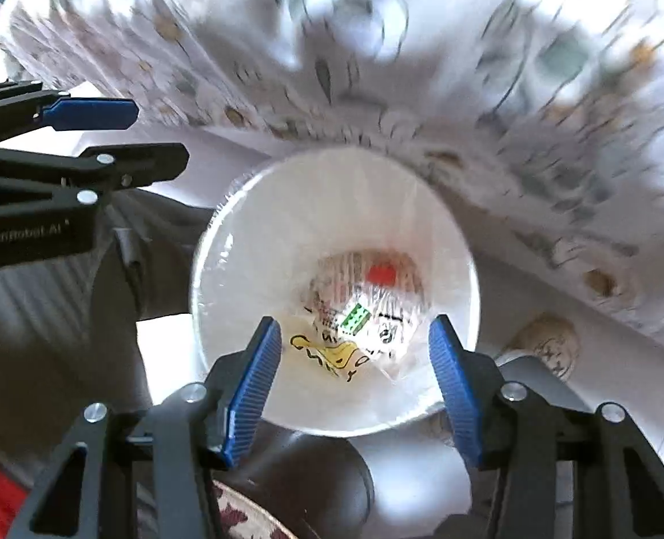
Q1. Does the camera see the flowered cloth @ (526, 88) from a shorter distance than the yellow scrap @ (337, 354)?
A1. Yes

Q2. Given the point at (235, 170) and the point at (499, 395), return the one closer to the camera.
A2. The point at (499, 395)

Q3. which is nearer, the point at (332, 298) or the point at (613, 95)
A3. The point at (613, 95)

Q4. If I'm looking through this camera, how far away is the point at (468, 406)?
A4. Approximately 0.077m

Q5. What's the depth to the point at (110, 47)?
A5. Approximately 0.240m

